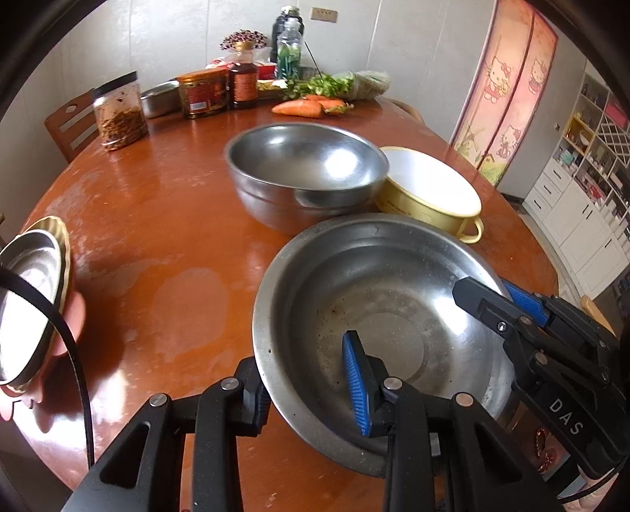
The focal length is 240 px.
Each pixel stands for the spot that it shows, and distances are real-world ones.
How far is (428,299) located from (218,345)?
0.141 meters

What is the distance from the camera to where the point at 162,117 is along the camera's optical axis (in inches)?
14.79

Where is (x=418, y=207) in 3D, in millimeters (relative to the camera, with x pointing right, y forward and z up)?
(80, 167, 52)

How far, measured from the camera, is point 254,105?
39.4 centimetres

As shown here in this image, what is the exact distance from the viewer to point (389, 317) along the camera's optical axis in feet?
0.494

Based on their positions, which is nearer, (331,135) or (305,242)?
(305,242)

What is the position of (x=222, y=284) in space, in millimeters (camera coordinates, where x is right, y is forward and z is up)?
(-61, 156, -7)

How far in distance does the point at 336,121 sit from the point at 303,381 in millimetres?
434

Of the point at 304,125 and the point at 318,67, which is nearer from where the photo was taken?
the point at 304,125

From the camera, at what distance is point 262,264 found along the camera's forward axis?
17.0cm

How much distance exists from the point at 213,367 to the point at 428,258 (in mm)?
153

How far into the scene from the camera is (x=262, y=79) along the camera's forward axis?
0.513 meters

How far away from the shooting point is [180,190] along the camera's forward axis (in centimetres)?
21.4

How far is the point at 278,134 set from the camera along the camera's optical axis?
0.183 metres

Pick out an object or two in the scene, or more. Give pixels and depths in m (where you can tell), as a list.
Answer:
- yellow bowl (428, 196)
- steel bowl (307, 173): 0.190 m

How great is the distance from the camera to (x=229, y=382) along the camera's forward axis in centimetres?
7.7

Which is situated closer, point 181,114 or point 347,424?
point 347,424

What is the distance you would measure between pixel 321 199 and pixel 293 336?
0.248 feet
